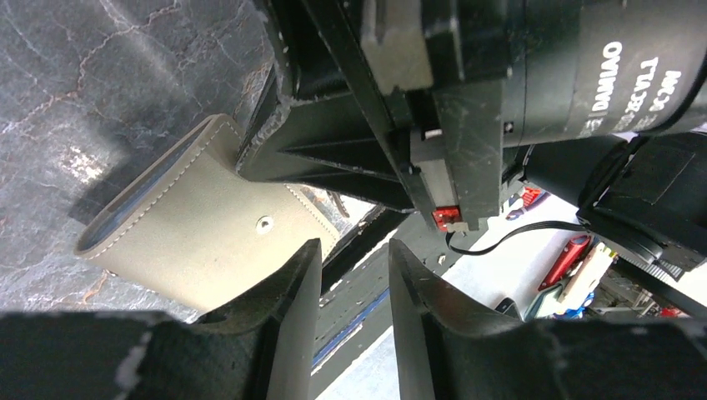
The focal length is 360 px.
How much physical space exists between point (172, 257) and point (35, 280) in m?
0.052

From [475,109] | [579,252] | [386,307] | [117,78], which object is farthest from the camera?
[579,252]

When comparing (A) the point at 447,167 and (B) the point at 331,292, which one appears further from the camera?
(B) the point at 331,292

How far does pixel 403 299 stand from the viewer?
3.63 inches

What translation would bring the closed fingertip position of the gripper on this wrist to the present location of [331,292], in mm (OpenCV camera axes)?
(-19, 48, 118)

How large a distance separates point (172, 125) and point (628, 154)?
0.287 m

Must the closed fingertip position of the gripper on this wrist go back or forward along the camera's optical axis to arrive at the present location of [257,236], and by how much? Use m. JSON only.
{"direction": "forward", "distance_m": 0.029}

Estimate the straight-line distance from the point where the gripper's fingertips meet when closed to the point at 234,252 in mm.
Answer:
63

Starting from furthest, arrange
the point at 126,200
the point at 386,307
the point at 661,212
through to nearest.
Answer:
1. the point at 386,307
2. the point at 661,212
3. the point at 126,200

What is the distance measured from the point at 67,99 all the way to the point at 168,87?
0.104 feet

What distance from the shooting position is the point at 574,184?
0.914 ft

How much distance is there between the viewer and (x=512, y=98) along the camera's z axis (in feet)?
0.226

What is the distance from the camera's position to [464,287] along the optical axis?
415 mm

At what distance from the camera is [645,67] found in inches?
2.43

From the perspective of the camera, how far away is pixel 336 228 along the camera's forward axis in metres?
0.234

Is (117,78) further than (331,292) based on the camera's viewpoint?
No

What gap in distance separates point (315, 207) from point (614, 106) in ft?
0.496

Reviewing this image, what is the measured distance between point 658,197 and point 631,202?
0.046 feet

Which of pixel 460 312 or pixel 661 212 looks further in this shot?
pixel 661 212

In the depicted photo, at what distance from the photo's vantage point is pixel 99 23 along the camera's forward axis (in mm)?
114

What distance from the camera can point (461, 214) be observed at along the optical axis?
105mm

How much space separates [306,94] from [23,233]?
0.129m

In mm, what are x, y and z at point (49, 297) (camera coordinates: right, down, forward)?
(-130, 40, 150)

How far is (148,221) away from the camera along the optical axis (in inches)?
5.45

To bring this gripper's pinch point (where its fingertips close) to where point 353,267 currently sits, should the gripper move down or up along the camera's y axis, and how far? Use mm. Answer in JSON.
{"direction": "down", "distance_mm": 30}

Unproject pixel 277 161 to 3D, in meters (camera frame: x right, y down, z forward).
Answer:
(-0.031, -0.015, 0.137)

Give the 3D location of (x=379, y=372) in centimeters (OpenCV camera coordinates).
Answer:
(2.2, 18.7, 39.5)
